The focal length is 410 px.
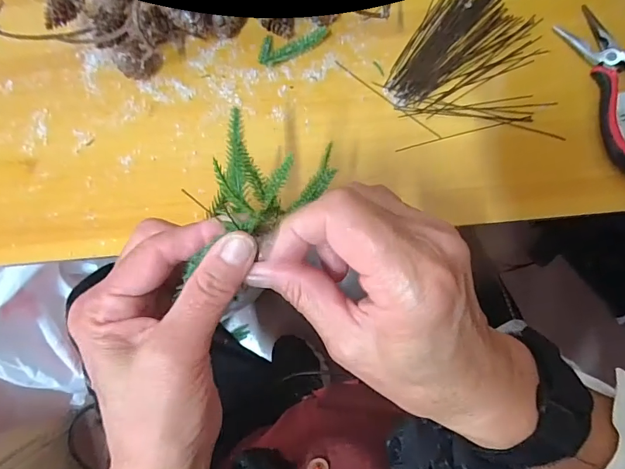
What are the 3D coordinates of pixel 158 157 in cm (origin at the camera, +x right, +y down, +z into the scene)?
(-11.9, -6.0, 31.8)

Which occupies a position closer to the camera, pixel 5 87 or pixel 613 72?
pixel 613 72

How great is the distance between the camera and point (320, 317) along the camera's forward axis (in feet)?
0.582

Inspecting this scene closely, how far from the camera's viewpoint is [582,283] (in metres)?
0.743

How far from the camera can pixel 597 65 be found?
29.8cm

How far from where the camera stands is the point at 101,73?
330 mm

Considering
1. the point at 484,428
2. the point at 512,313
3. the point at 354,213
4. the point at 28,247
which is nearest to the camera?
the point at 354,213

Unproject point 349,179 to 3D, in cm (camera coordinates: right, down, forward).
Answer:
(2.7, -4.1, 30.6)

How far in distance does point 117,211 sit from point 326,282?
21.4 cm

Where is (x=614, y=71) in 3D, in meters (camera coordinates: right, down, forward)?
(0.212, -0.115, 0.289)

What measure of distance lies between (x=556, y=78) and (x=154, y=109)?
306 millimetres

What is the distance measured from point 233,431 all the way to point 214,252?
333mm

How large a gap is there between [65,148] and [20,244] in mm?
83

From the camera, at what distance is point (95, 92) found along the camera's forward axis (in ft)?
1.077

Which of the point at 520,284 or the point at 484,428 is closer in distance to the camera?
the point at 484,428

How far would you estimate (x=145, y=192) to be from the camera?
1.041 ft

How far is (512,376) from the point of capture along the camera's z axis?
183 mm

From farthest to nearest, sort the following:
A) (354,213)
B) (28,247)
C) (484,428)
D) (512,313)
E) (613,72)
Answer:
(512,313)
(28,247)
(613,72)
(484,428)
(354,213)

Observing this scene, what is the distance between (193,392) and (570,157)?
0.966ft

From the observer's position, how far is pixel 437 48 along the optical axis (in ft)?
1.024

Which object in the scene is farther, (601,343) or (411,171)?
(601,343)

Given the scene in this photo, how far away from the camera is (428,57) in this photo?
0.312 metres

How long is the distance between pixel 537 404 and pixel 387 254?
0.105 metres
